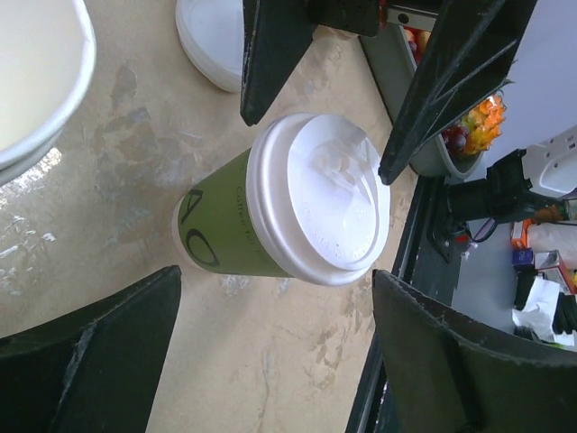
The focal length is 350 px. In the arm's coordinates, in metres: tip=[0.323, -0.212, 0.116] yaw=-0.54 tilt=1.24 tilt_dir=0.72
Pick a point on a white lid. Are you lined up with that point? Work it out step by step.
White lid: pixel (319, 200)
Where the gripper would land if lowered vertically: (165, 291)
Error right in the image ≈ 0.014 m
Error up in the image ≈ 0.034 m
Image right, in the arm's axes = (cos(yaw), sin(yaw)) = (cos(-0.54), sin(-0.54)) = (0.858, -0.514)
Image up, in the arm's axes = (-sin(yaw), cos(yaw)) = (0.514, 0.858)
Move = error right × image right + error up × image up = 0.014 × (0.858, -0.514) + 0.034 × (0.514, 0.858) = (0.029, 0.022) m
New position = tip + move = (0.323, -0.212) + (0.029, 0.022) = (0.352, -0.190) m
Length of the move = √(0.029² + 0.022²) = 0.036 m
Lined up (within 0.02 m)? 0.036 ≥ 0.02, so no
